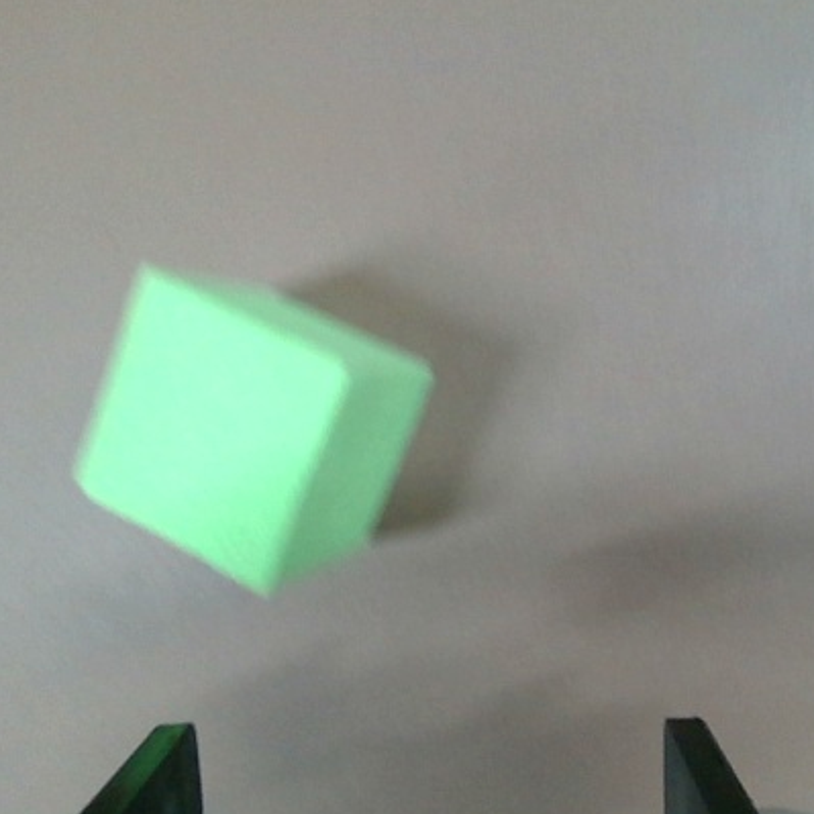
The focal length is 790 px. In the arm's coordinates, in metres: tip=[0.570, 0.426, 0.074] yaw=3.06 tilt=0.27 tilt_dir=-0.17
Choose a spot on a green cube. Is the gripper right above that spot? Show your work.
Green cube: pixel (251, 429)
Where the gripper would land: (518, 615)
Offset right in the image ≈ -0.045 m
Offset up in the image ≈ 0.062 m
Image right, in the arm's axes = (cos(yaw), sin(yaw)) = (cos(3.06), sin(3.06)) = (-0.997, 0.082)
Image up, in the arm's axes = (-sin(yaw), cos(yaw)) = (-0.082, -0.997)
Move = offset right × image right + offset up × image up = -0.045 × (-0.997, 0.082) + 0.062 × (-0.082, -0.997) = (0.040, -0.066) m
Goal = tip + move = (0.570, 0.426) + (0.040, -0.066) = (0.610, 0.360) m
Length of the move = √(0.040² + (-0.066)²) = 0.077 m
Lined up (within 0.02 m)? 0.077 ≥ 0.02, so no
